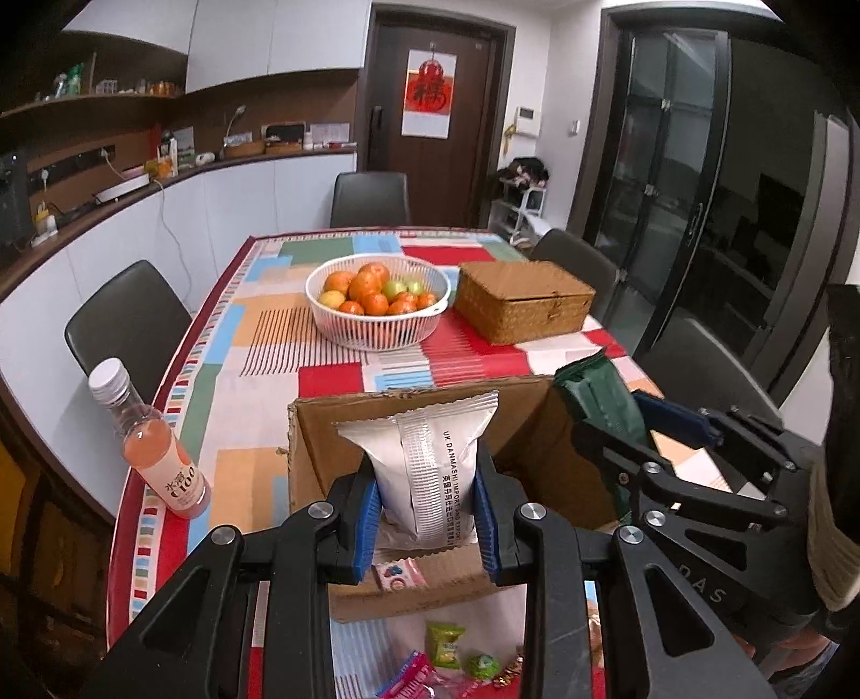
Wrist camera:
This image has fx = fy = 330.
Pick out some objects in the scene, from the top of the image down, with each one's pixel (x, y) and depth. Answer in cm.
1. dark gray chair: [362, 199]; 146.8 cm
2. dark gray chair: [568, 251]; 85.7 cm
3. orange fruit: [378, 269]; 63.6 cm
4. orange fruit: [339, 281]; 59.7 cm
5. orange fruit: [364, 283]; 56.8 cm
6. green fruit: [392, 288]; 57.9 cm
7. orange fruit: [425, 300]; 57.9 cm
8. brown wicker box: [507, 303]; 52.0 cm
9. orange fruit: [375, 304]; 50.7 cm
10. orange fruit: [400, 306]; 51.8 cm
11. white plastic fruit basket: [364, 333]; 49.7 cm
12. cardboard box: [527, 437]; 33.3 cm

